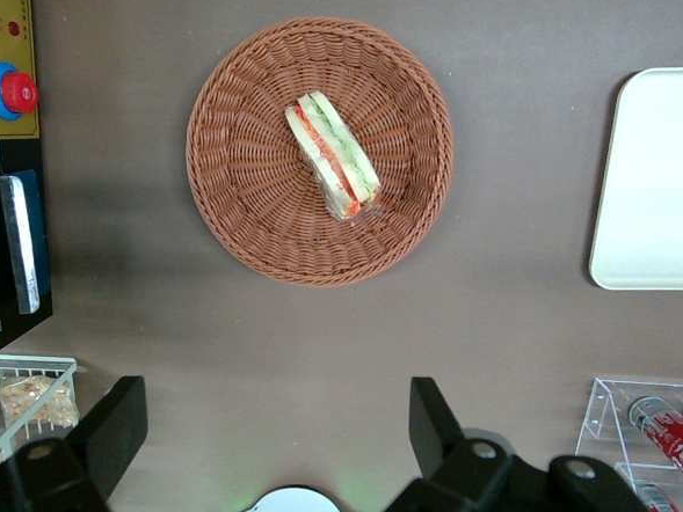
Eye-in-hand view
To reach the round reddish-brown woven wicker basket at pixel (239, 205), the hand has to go left.
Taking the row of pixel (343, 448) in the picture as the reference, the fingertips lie above it.
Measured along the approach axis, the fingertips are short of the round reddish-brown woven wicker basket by 40cm.
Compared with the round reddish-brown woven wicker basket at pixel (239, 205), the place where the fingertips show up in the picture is lower.
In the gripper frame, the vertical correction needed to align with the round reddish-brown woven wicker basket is 3cm up.
